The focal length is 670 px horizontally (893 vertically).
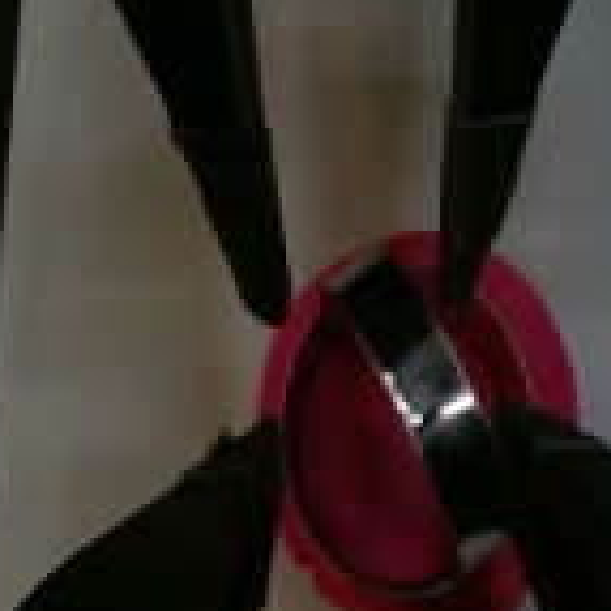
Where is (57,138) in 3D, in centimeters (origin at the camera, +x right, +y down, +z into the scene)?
(-7.7, -3.8, 21.6)

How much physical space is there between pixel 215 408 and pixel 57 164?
79 mm

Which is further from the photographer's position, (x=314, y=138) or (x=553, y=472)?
(x=314, y=138)

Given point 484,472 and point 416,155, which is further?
point 416,155

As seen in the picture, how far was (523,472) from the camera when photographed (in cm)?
12.3

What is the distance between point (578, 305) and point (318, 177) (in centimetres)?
7.8

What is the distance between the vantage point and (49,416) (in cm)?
19.6

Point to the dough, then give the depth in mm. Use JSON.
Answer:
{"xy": [343, 510], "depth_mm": 158}

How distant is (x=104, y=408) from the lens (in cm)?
19.4

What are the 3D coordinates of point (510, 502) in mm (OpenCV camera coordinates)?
(41, 29, 128)

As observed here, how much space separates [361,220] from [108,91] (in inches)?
3.41

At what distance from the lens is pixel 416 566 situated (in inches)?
5.95

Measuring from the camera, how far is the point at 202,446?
7.32 inches

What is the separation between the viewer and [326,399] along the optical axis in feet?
0.540

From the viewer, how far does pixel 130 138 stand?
21.1 centimetres

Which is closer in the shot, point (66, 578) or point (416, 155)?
point (66, 578)

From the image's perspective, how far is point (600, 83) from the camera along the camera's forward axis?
7.40 inches

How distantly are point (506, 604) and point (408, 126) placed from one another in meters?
0.103

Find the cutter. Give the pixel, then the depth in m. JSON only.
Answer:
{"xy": [437, 390], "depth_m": 0.125}
